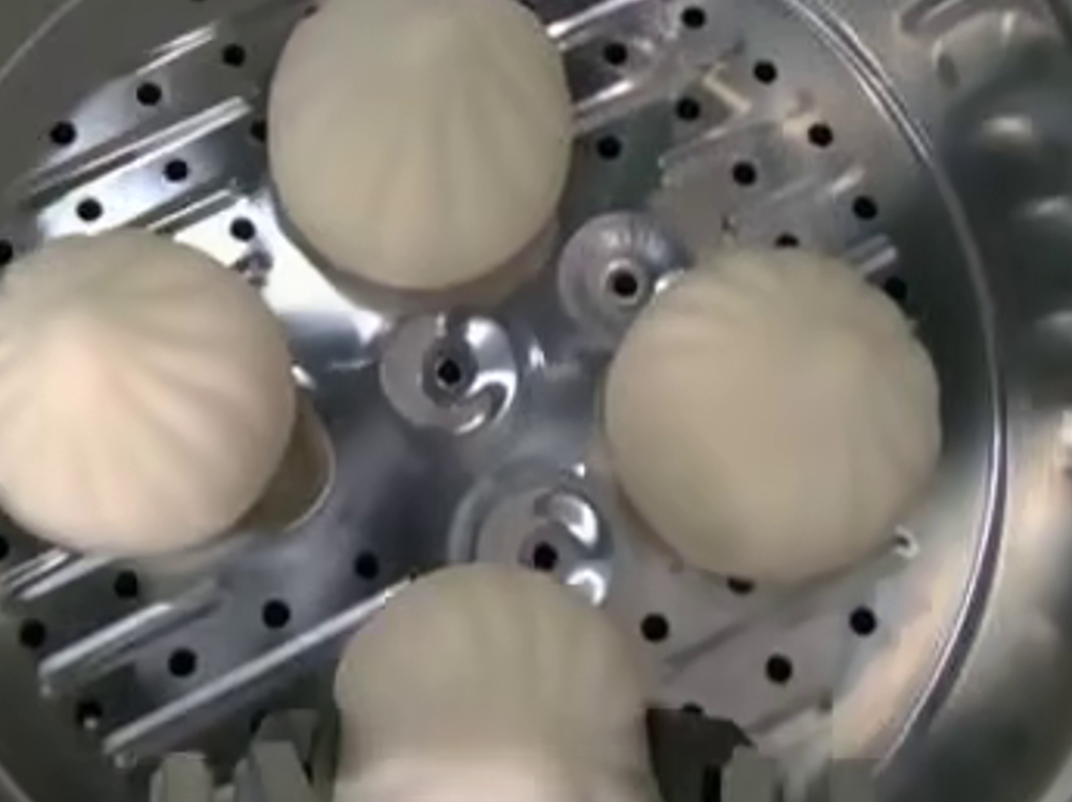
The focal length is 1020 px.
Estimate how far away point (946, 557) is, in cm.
24.6
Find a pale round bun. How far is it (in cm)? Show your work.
Pixel: (119, 374)
Opposite edges: (124, 231), (124, 554)
Size in the image = 554 - 231 = 323 px
Real size ~ 7.1 cm
Depth = focal length * real size / size in the image = 1020 * 7.1 / 323 = 22.4 cm
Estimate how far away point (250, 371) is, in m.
0.222
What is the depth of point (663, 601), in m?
0.249
